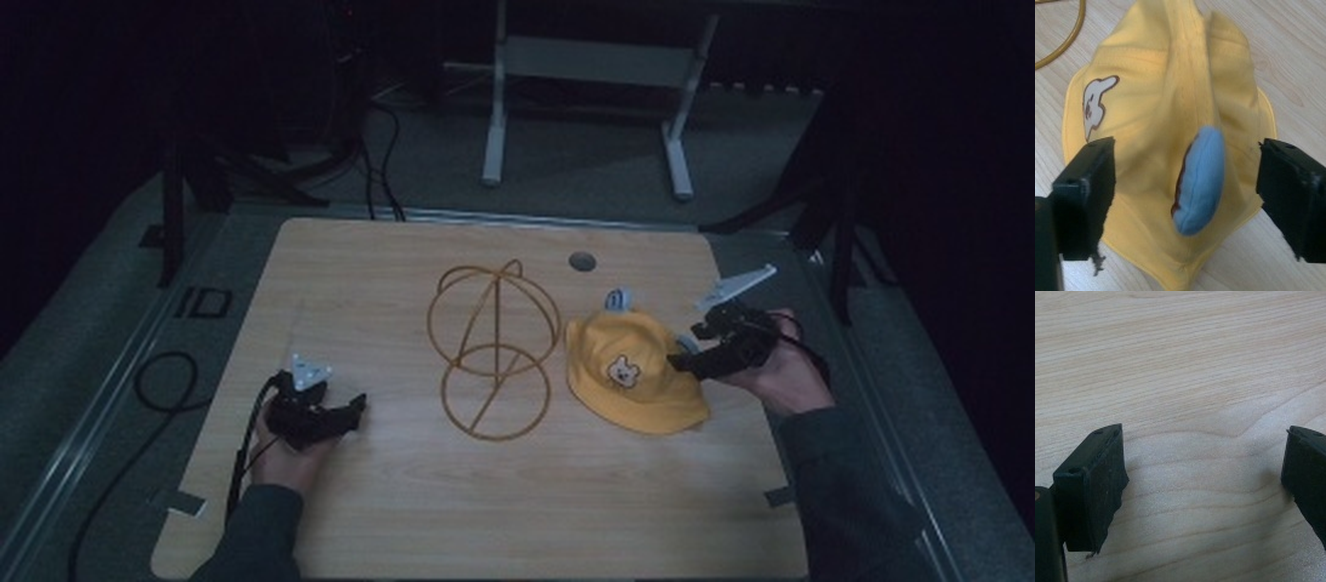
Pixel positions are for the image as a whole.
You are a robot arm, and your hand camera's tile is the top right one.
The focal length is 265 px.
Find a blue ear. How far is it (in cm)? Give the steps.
Location: (1200, 181)
Endpoints: (1190, 234), (1213, 128)
Apparent size = sqrt((1213 - 1190)**2 + (234 - 128)**2) = 108 px
True size ~ 3.7 cm
Distance = focal length * true size / apparent size = 265 * 3.7 / 108 = 9.1 cm
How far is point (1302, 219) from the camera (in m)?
0.074
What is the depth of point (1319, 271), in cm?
22.5
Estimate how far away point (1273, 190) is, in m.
0.090
